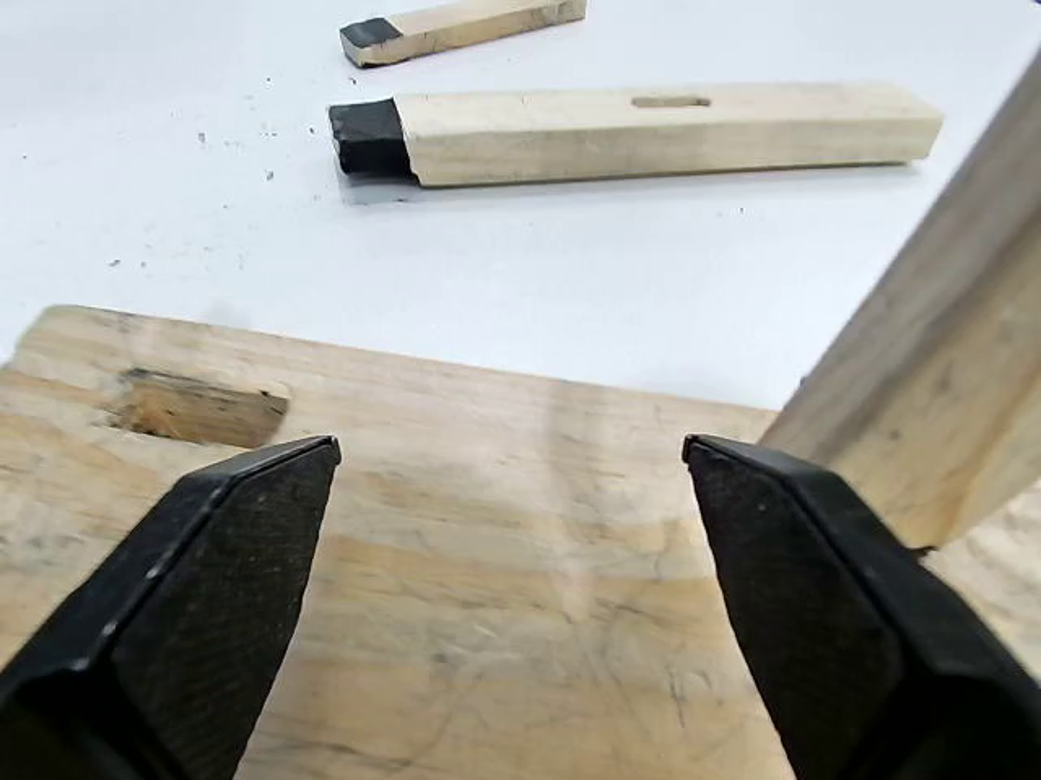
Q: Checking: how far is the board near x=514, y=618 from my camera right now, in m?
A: 0.105 m
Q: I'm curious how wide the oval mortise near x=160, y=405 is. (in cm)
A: 1.7 cm
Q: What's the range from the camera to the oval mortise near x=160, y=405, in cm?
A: 13.2 cm
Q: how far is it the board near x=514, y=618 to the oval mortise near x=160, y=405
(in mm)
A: 109 mm
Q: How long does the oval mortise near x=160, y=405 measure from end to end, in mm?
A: 43 mm
